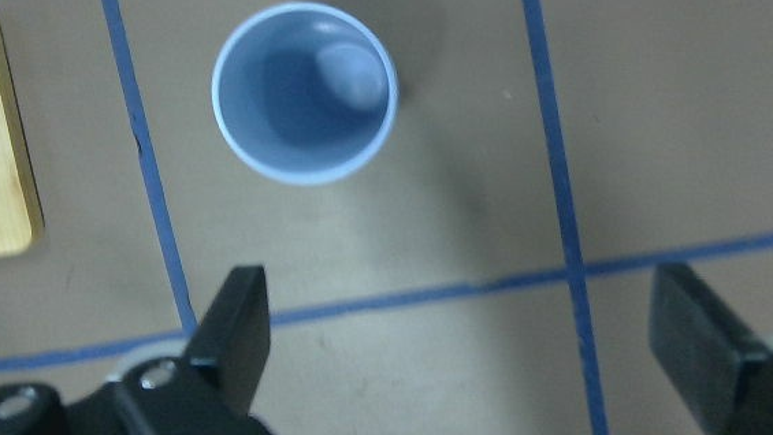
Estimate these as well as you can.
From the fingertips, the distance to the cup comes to 24 centimetres.
